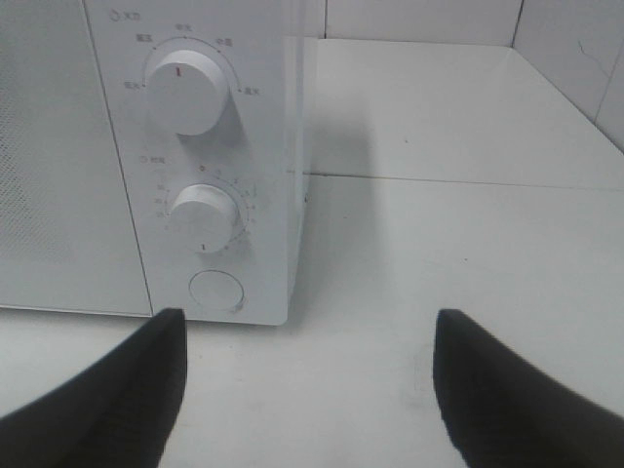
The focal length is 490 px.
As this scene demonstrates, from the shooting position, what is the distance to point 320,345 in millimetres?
344

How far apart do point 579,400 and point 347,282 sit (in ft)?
1.067

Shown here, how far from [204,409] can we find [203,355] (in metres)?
0.042

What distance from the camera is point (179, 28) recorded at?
0.762 feet

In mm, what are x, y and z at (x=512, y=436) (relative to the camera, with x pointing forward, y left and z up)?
(83, -34, -37)

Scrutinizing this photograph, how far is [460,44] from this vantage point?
1054 mm

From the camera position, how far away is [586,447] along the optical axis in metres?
0.065

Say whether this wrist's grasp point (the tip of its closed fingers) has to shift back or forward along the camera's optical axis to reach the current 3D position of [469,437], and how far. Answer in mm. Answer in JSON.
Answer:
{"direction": "back", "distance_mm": 20}

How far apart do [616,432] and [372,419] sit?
0.806 feet

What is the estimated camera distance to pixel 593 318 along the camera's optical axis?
383mm

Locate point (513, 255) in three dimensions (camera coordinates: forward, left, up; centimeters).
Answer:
(44.5, -18.3, -3.7)

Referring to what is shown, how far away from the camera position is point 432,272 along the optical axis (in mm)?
418

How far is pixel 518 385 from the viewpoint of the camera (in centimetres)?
8.4

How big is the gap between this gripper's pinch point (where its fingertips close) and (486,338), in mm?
41

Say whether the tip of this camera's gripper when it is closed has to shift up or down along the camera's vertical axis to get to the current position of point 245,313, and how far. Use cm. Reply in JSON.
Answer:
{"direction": "down", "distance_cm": 3.6}

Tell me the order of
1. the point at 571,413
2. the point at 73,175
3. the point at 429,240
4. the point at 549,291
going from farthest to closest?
the point at 429,240, the point at 549,291, the point at 73,175, the point at 571,413

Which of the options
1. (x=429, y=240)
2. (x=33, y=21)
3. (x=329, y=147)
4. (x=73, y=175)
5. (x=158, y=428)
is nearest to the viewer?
(x=158, y=428)

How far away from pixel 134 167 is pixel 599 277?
15.28 inches

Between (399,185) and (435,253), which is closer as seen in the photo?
(435,253)

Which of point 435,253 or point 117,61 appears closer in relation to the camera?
point 117,61

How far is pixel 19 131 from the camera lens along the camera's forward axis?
26.9 cm

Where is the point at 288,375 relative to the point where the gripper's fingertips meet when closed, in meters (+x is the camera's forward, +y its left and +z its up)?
(0.201, 0.016, -0.075)

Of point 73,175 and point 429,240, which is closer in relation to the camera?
point 73,175

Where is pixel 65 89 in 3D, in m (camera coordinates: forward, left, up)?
(0.253, 0.127, 0.065)

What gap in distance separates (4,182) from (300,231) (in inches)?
8.73

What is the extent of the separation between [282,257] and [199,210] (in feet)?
0.210

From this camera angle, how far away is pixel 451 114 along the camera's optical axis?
2.376 ft
